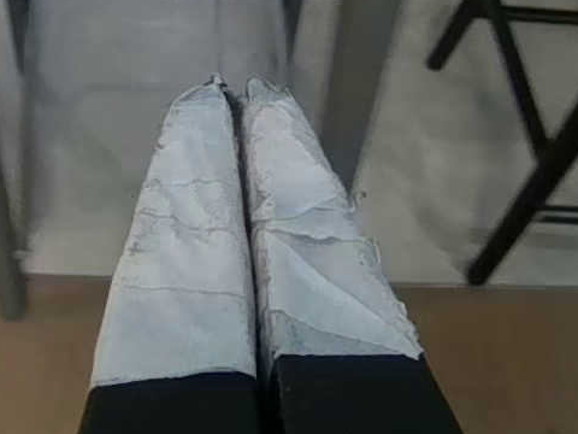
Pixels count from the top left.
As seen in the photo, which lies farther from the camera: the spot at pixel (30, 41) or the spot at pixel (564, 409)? the spot at pixel (30, 41)
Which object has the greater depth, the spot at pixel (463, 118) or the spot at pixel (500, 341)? the spot at pixel (463, 118)
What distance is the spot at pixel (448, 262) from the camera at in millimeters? 1059 mm
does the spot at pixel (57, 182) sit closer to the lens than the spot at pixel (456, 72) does yes
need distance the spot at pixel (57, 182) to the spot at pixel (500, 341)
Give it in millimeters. 596 mm
